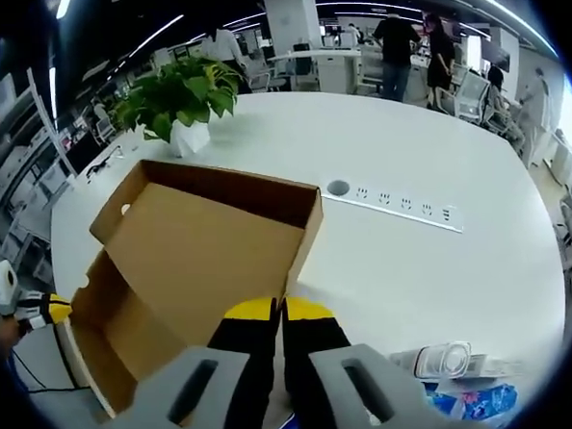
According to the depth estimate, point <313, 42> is 353.2 centimeters from the camera.
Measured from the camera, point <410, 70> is 166.5 centimeters away.
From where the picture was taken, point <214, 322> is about 14.4 centimeters away.
